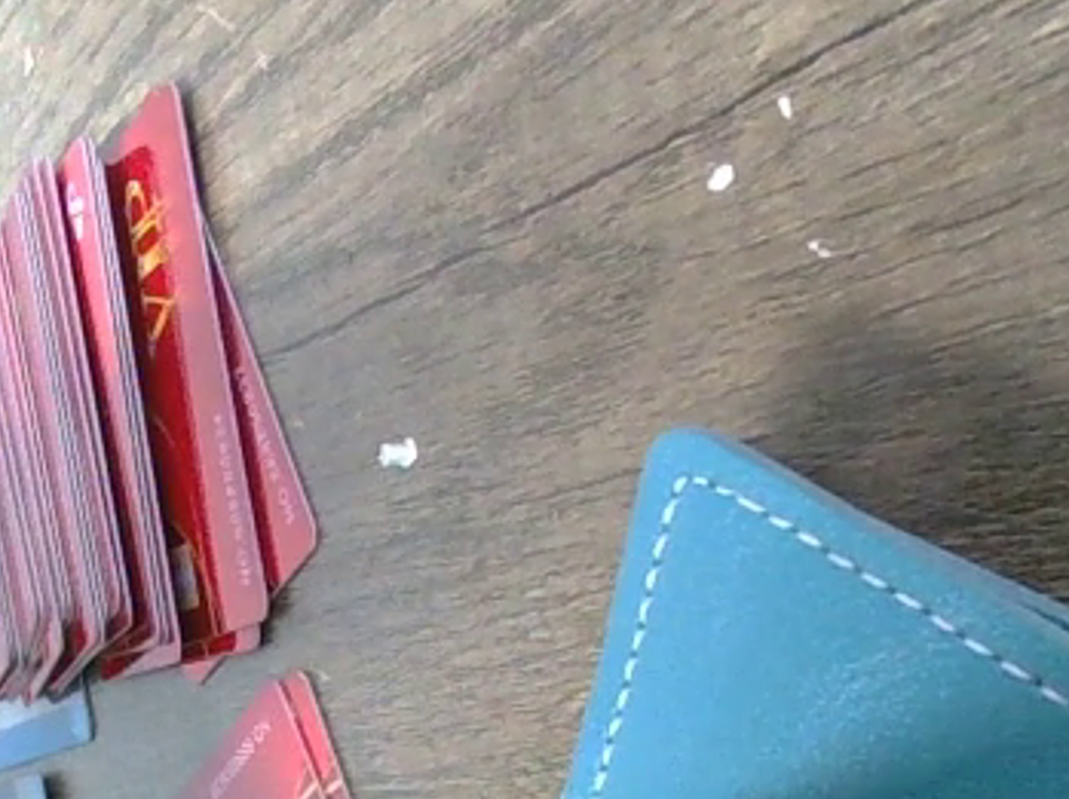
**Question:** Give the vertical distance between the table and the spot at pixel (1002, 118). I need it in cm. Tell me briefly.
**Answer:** The spot at pixel (1002, 118) is 0.0 cm above the table.

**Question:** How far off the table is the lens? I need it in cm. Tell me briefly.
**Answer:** The lens's height over the table is 8.7 cm.

